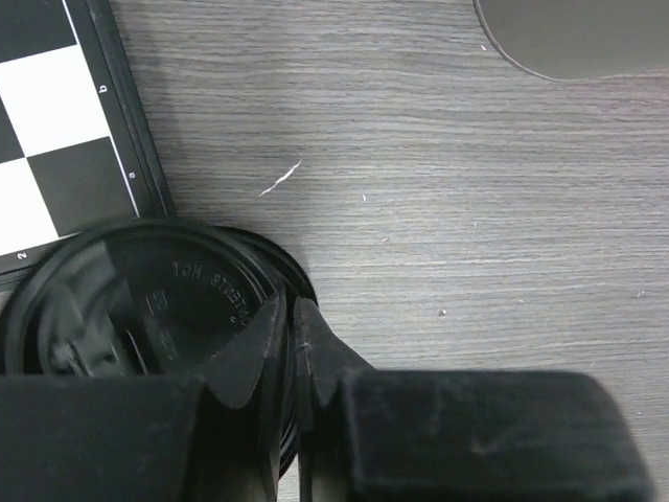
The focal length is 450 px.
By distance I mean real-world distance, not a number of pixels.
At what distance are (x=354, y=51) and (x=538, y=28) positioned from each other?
0.248 feet

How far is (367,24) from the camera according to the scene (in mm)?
205

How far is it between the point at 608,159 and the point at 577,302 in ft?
0.260

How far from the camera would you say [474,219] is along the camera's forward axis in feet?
0.787

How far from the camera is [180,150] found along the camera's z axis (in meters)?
0.203

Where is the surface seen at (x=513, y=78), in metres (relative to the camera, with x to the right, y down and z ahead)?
(0.085, -0.083, 0.224)

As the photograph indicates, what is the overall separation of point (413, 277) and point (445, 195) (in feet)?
0.149

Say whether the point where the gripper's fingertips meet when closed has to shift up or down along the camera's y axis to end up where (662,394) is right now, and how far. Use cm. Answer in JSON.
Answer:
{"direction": "down", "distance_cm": 7.0}

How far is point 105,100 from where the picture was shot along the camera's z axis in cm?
17.3

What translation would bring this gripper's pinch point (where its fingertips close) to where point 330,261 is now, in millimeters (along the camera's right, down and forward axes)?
(13, -13, 83)

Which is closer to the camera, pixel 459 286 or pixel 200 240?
pixel 200 240

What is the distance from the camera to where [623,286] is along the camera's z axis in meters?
0.268

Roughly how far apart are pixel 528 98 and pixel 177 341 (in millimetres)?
199

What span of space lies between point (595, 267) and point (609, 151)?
0.206ft

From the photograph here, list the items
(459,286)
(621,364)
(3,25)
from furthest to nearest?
1. (621,364)
2. (459,286)
3. (3,25)

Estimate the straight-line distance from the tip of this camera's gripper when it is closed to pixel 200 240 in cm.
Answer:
5.1

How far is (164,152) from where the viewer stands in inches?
7.93

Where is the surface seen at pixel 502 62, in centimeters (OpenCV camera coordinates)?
(7.9, -9.0, 22.1)

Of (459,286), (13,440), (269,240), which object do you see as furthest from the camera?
(459,286)

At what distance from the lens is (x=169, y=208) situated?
0.191 m

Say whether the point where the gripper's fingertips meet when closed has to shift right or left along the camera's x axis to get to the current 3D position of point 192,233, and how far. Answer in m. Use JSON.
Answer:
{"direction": "left", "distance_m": 0.040}

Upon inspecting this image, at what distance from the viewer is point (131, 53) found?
7.41 inches

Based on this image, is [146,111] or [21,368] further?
[146,111]

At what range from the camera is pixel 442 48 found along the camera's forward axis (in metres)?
0.214

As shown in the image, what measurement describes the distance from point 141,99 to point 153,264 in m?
0.077

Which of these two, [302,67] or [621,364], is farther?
[621,364]

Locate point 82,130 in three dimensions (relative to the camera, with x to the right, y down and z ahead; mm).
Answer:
(-102, -49, 174)
